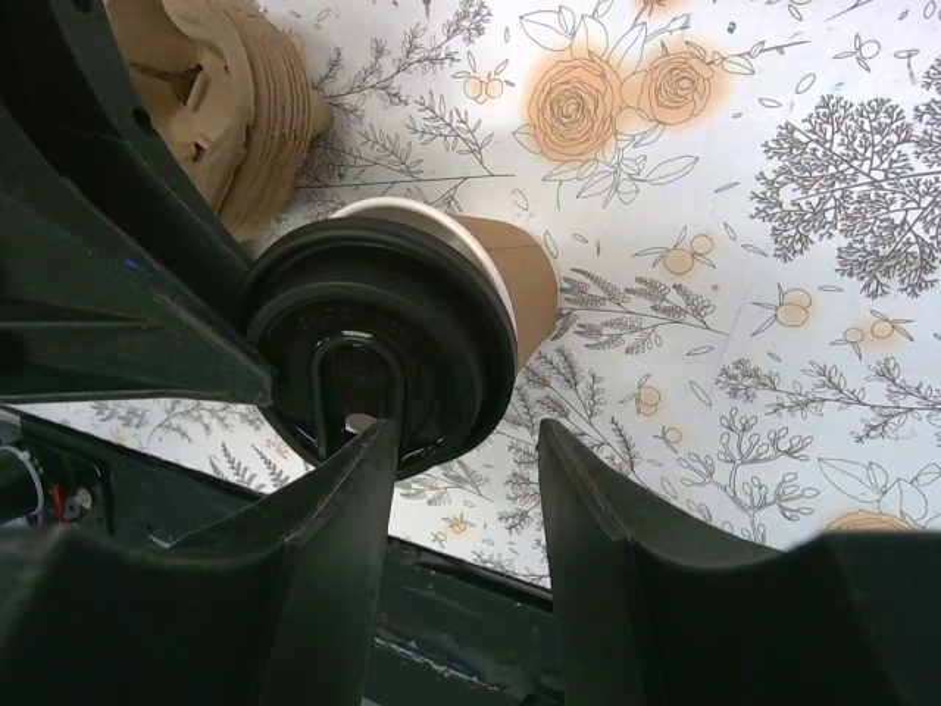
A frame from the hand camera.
**Question:** How far from the camera would you say the black lid at 377,322 is in cm? Answer in JSON.
**Answer:** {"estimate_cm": 15.4}

**Question:** Grasp planning: width of the black lid at 377,322 in cm? Answer in JSON.
**Answer:** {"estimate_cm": 6.9}

